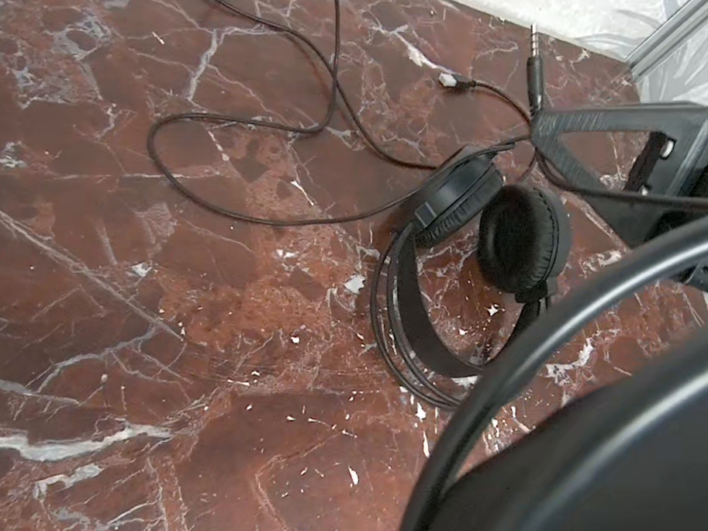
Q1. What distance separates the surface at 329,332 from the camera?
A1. About 448 millimeters from the camera.

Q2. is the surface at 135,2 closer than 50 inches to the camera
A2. Yes

